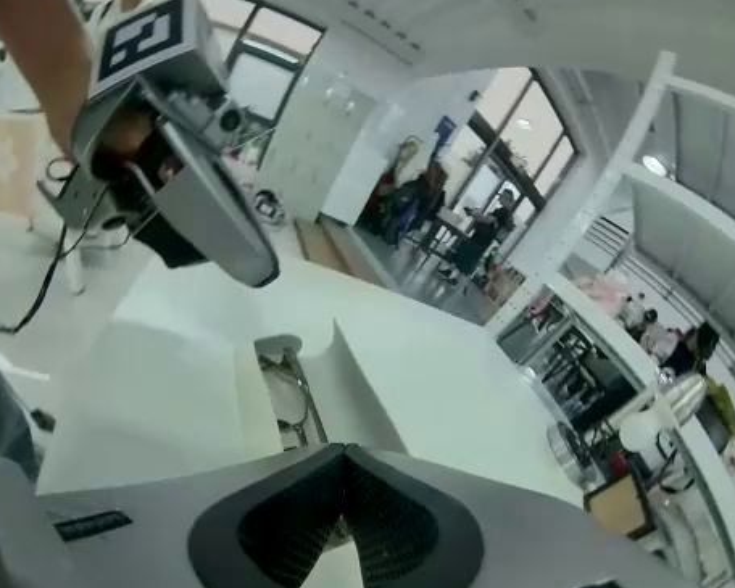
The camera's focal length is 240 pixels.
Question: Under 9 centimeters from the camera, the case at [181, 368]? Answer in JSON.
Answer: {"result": false}

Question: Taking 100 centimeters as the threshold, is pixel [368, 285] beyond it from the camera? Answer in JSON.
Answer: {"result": false}

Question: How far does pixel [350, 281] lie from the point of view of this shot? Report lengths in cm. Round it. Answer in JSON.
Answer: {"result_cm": 45}

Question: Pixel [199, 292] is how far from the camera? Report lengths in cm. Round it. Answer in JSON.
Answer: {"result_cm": 22}

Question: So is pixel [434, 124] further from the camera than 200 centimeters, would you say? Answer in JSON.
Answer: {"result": true}

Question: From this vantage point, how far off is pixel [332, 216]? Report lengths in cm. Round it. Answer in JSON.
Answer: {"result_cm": 320}

